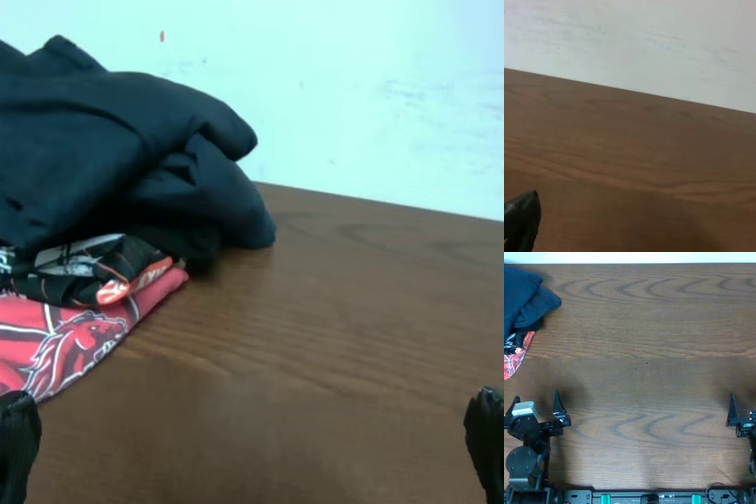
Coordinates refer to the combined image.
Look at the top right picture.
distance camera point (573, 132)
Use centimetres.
Somewhere near 42.4 centimetres.
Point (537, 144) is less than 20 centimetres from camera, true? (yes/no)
no
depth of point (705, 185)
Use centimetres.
Looks like 34.7 centimetres.
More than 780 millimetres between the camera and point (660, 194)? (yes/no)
no
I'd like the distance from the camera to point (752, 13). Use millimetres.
Its depth is about 493 millimetres.
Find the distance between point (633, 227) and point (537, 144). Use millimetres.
About 210 millimetres, straight-line.
